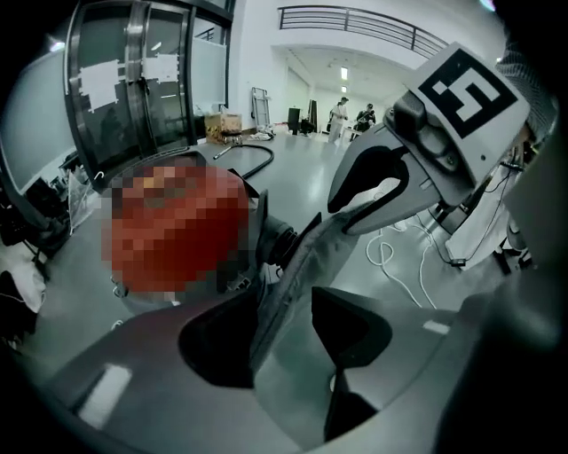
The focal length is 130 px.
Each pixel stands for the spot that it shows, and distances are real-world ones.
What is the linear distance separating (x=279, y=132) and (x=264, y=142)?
1.68m

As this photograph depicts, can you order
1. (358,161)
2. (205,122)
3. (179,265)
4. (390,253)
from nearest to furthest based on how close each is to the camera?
(179,265)
(358,161)
(390,253)
(205,122)

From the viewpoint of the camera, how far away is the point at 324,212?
84.1cm

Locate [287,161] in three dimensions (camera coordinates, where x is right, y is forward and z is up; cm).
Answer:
(5.0, 149.1, 74.4)

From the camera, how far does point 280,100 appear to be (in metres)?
3.43

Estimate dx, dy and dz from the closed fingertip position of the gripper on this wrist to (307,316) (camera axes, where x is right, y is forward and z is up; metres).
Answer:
(0.076, 0.306, -0.269)

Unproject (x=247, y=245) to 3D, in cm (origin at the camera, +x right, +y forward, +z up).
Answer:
(-4.4, 15.7, -2.4)

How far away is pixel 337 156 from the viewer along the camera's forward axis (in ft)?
6.65

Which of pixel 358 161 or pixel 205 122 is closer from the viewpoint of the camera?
pixel 358 161

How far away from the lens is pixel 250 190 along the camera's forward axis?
0.775 ft

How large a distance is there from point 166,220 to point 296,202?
82.5cm

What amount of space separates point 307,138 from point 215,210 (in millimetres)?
3722

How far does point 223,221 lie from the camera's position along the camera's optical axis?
12.9 centimetres

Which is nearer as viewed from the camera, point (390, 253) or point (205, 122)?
point (390, 253)

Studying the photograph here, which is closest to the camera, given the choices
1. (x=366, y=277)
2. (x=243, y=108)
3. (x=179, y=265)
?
(x=179, y=265)

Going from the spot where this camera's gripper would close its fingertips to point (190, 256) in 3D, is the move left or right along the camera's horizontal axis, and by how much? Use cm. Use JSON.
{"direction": "left", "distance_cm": 9.6}

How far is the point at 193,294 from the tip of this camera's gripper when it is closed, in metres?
0.11

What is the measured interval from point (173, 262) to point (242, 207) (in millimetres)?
90

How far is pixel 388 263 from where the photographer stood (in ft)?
1.97

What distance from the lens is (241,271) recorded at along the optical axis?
165mm

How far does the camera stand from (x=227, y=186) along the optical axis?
0.467 ft

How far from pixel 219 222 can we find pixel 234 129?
9.082 ft

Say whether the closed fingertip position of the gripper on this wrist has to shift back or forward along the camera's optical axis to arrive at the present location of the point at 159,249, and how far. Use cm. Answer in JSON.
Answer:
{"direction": "back", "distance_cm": 2.1}

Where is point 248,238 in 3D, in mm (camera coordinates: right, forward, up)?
(-41, 156, -17)

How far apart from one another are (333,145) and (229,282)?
3541 mm

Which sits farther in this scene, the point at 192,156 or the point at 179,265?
the point at 192,156

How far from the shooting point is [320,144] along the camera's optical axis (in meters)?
2.62
